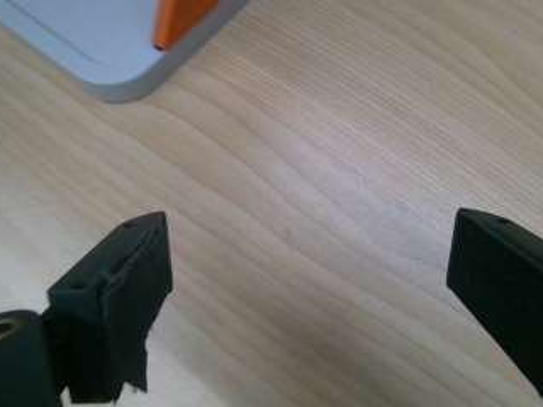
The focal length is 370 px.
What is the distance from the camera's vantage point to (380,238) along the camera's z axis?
14.5 centimetres

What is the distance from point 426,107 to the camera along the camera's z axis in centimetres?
16.5

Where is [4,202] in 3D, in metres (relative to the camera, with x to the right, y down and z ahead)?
(-0.106, 0.000, 0.148)

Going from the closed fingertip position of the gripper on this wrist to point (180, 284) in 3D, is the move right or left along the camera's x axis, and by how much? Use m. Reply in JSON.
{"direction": "left", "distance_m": 0.045}

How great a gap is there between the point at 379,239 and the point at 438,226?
0.083 feet

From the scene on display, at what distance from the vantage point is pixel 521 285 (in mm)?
71

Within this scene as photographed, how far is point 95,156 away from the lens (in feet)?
0.510

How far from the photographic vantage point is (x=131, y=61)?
15.7 centimetres

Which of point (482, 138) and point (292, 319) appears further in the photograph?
point (482, 138)

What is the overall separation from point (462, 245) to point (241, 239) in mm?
80

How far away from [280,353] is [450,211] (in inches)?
3.47

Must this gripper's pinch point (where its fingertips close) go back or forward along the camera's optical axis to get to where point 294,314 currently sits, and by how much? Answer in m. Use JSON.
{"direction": "forward", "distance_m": 0.023}

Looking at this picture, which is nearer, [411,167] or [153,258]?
[153,258]

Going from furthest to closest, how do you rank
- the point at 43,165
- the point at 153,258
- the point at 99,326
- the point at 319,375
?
the point at 43,165 > the point at 319,375 > the point at 153,258 > the point at 99,326

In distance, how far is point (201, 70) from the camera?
0.170 metres

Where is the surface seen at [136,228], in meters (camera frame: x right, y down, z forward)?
(-0.031, 0.006, 0.086)

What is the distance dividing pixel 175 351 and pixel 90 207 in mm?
66

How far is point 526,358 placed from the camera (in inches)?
2.81

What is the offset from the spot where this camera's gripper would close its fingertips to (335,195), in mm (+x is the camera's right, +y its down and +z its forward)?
(15, -10, 39)

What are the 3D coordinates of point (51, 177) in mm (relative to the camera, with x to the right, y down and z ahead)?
(-90, -11, 152)

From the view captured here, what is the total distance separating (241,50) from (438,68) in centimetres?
9.3

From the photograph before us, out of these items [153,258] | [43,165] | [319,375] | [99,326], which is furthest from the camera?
[43,165]

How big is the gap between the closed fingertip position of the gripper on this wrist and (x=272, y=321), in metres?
0.044

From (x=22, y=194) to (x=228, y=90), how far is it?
95 millimetres

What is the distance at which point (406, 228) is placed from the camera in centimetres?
14.7

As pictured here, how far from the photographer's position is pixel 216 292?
0.138 metres

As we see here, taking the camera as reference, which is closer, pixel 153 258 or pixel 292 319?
pixel 153 258
